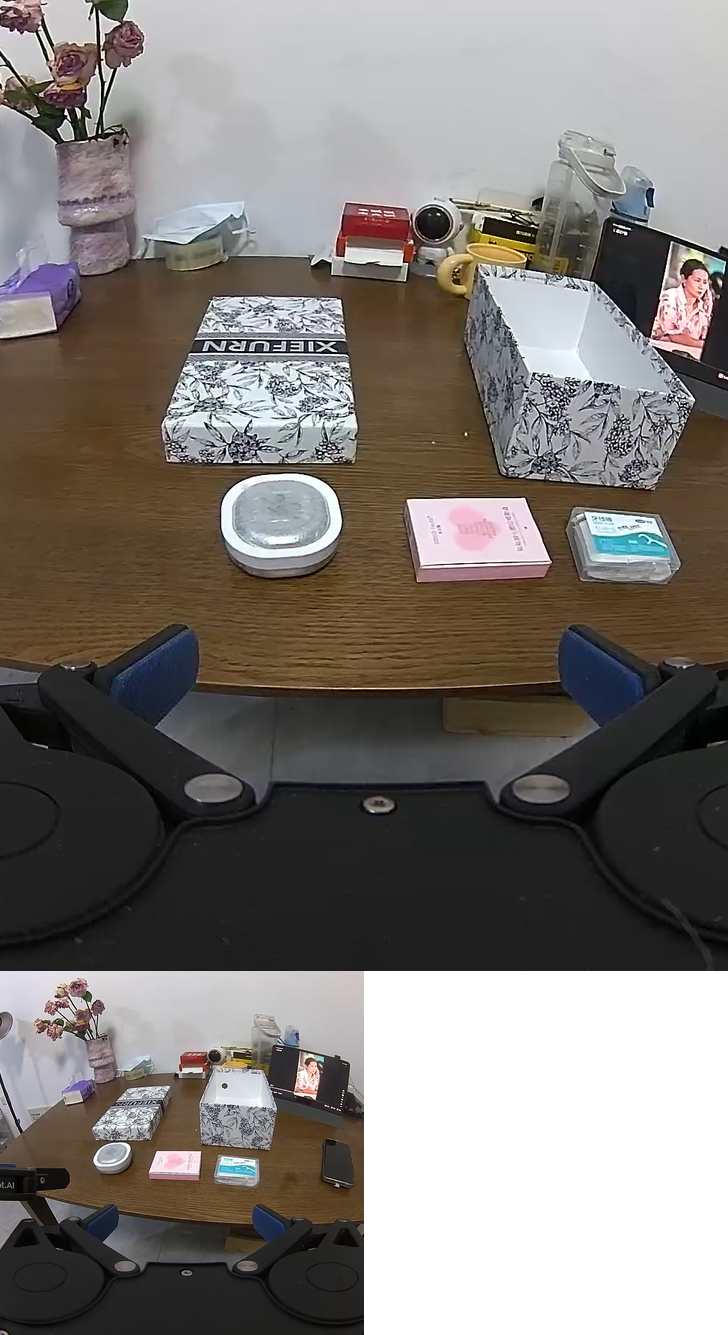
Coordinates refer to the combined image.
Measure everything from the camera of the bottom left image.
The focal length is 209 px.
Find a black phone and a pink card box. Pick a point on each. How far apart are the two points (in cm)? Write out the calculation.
Black phone: at (337, 1163), depth ≈ 35.9 cm
Pink card box: at (175, 1165), depth ≈ 39.2 cm
Offset across the image ≈ 34.3 cm
Depth offset = 39.2 - 35.9 = 3.3 cm
Distance = √(offset across the image² + depth offset²) = √(34.3² + 3.3²) = 34.5 cm
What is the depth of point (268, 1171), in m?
0.382
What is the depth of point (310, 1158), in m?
0.398
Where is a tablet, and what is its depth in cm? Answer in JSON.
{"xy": [309, 1082], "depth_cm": 57.4}
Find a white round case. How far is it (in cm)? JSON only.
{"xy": [112, 1158], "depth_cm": 40.0}
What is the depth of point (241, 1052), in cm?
77.8
